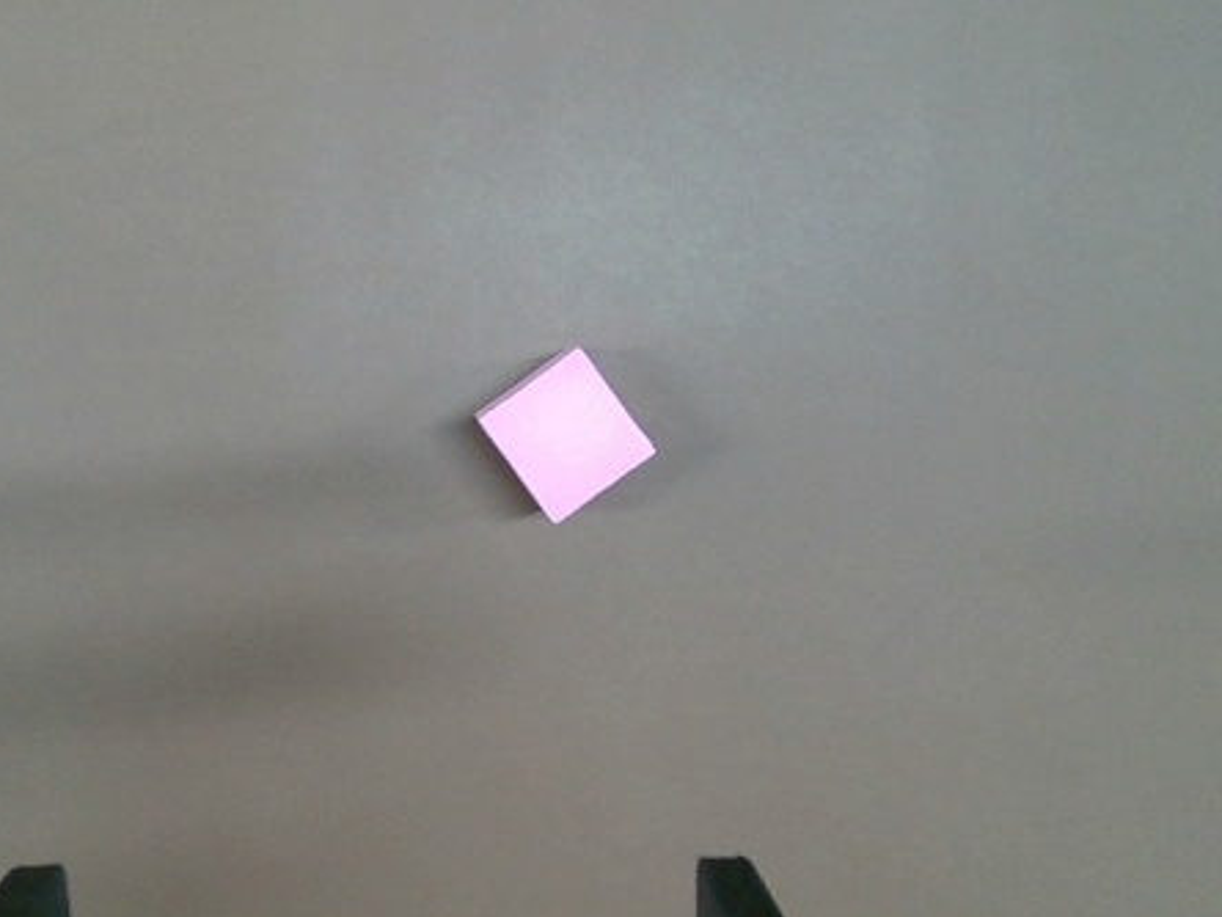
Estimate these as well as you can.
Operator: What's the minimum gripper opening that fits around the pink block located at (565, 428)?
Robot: It's about 2.2 inches across.
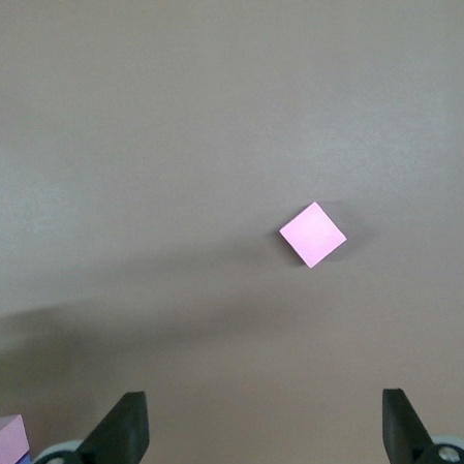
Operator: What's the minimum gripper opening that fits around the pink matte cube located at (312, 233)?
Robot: It's about 2.3 inches across.
